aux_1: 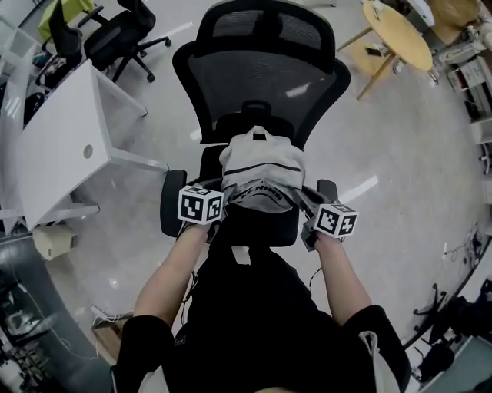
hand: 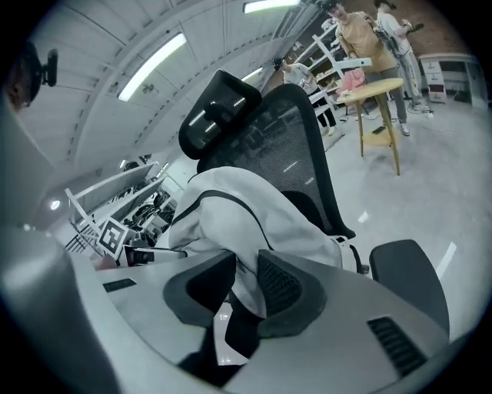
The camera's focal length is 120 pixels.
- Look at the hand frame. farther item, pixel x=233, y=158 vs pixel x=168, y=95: pixel x=168, y=95
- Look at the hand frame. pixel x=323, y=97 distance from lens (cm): 126
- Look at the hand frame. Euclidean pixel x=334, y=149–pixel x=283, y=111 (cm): 171
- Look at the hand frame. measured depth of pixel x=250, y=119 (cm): 34
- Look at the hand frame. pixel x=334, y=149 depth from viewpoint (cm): 143
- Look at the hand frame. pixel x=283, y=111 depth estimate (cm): 28
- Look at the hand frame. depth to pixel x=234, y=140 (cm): 41
